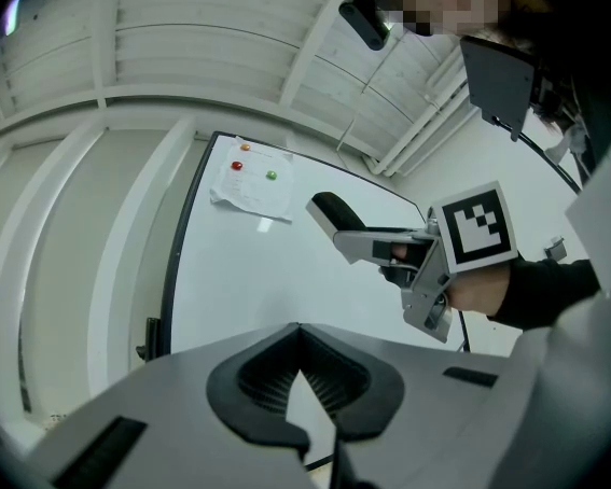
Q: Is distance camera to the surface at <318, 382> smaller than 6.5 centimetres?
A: nope
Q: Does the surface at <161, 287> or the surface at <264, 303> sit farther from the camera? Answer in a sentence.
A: As for the surface at <161, 287> and the surface at <264, 303>, the farther away is the surface at <161, 287>.
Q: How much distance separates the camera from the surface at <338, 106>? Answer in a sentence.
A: By my estimate, the surface at <338, 106> is 132.4 centimetres from the camera.
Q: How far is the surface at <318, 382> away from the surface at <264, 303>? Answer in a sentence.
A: The distance of the surface at <318, 382> from the surface at <264, 303> is about 22.2 centimetres.
